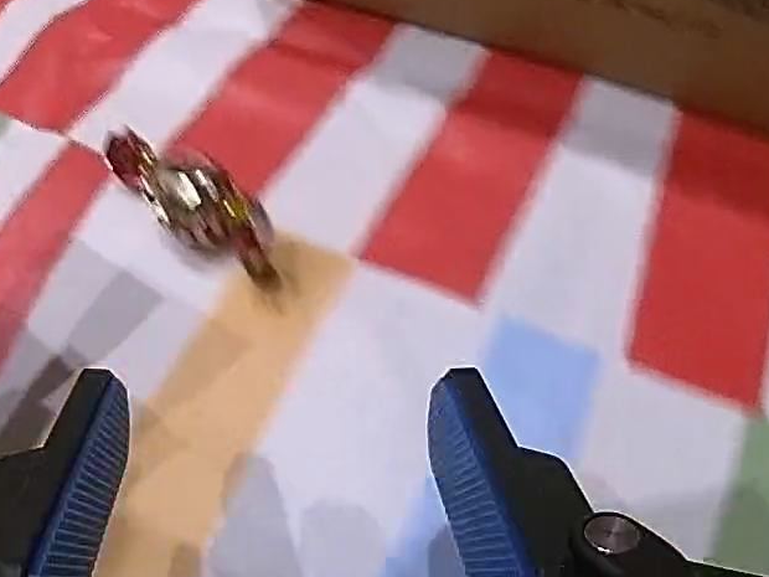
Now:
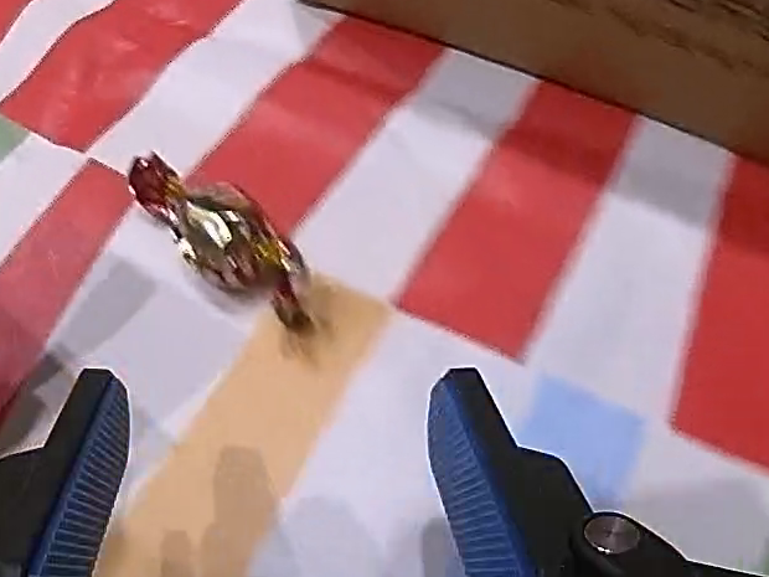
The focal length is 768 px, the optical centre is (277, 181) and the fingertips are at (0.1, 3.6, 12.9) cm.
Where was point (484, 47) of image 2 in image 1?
[435, 21]
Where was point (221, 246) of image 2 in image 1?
[192, 207]
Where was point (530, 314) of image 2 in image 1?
[486, 262]
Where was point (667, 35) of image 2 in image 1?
out of view
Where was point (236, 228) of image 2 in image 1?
[205, 191]
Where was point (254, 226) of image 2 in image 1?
[223, 190]
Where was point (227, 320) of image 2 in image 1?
[200, 280]
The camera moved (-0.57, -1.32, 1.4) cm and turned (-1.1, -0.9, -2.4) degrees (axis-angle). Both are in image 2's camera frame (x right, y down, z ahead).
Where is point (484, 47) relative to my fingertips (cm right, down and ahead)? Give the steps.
Same point in image 1: (435, 21)
Lens distortion: small
Without the rotation = (435, 21) rotated by (1.1, 0.9, 2.4) degrees = (455, 12)
Parallax in y = 12 - 47 = -35 px
Pixels from centre = 12 - 181 = -169 px
Depth = (focal length * move down - pixels from centre * move ahead) / parallax = (768 * (-1.32) - (-169) * 1.4) / (-35) = (-1013.76 - (-236.6)) / (-35) = -777.16 / (-35) = 22.2 cm
Right of the camera ≈ 6.2 cm
Down from the camera ≈ -4.0 cm
From the fingertips = (right, down, depth) - fingertips = (6.2, -4.0, 22.2) - (0.1, 3.6, 12.9) = (6.1, -7.6, 9.3) cm
Would the fingertips close on that exact spot? no
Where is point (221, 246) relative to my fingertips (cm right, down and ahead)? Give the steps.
Same point in image 1: (192, 207)
Lens distortion: small
Without the rotation = (192, 207) rotated by (1.1, 0.9, 2.4) degrees = (204, 189)
Parallax in y = 189 - 246 = -57 px
Pixels from centre = 189 - 181 = 8 px
Depth = (focal length * move down - pixels from centre * move ahead) / parallax = (768 * (-1.32) - 8 * 1.4) / (-57) = (-1013.76 - 11.2) / (-57) = -1024.96 / (-57) = 18.0 cm
Right of the camera = (x - centre x) * depth / focal length = (221 - 277) * 18.0 / 768 = -1.3 cm
Down from the camera = (y - centre y) * depth / focal length = (246 - 181) * 18.0 / 768 = 1.5 cm
From the fingertips = (right, down, depth) - fingertips = (-1.3, 1.5, 18.0) - (0.1, 3.6, 12.9) = (-1.4, -2.1, 5.1) cm
Would the fingertips close on that exact spot? no
